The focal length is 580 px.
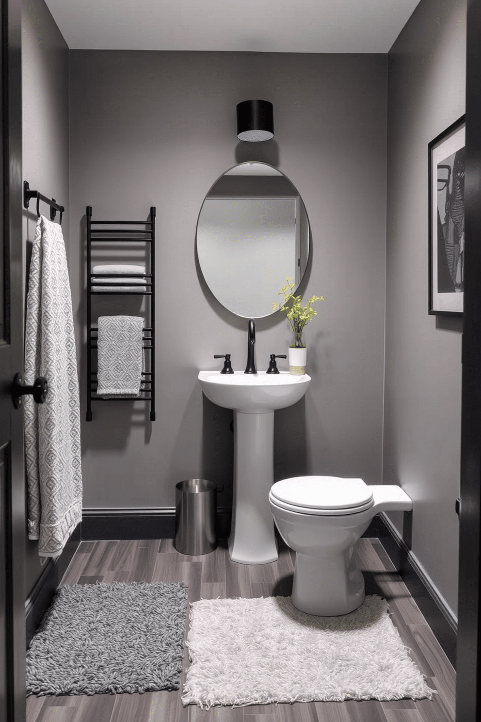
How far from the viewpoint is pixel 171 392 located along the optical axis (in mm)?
2994

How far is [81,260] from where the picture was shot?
9.57ft

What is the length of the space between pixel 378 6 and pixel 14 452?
2349 millimetres

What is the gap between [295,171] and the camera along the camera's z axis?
2.95m

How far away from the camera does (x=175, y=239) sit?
2943mm

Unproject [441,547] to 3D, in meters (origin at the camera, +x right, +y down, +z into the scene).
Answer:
(0.73, 0.68, 2.11)

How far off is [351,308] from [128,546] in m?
1.66

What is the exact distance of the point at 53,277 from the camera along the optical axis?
2.19m

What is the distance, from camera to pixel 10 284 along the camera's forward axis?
1.16 meters

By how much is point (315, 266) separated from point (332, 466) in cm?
104

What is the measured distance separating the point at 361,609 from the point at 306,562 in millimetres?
289

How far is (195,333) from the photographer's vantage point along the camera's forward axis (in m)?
2.98

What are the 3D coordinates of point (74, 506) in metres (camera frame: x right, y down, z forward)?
(-0.67, 0.58, 2.33)

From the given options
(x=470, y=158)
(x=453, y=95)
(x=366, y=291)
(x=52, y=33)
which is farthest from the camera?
(x=366, y=291)

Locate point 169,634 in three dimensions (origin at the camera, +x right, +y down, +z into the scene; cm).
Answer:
(-25, 98, 209)

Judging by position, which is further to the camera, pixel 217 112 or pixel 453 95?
pixel 217 112

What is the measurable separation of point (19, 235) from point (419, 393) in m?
1.75

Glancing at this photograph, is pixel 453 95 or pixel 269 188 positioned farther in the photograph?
pixel 269 188

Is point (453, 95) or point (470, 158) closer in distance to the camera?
point (470, 158)

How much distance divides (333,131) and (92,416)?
1896 mm

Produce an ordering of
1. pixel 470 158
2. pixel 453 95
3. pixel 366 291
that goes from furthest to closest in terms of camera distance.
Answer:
pixel 366 291
pixel 453 95
pixel 470 158

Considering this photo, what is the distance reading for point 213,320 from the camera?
2.98 m

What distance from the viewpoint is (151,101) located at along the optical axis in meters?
2.89
